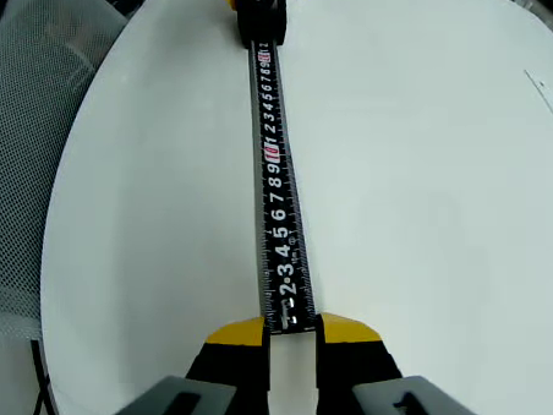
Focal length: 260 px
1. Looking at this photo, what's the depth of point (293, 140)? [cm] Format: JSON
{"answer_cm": 16.5}
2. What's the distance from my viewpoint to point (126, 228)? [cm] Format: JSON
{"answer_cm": 15.2}
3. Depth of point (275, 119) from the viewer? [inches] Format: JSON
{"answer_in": 6.6}
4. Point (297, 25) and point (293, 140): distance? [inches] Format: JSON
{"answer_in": 6.1}
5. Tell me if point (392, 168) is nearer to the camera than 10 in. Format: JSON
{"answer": true}
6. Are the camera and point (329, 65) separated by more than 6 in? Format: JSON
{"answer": true}
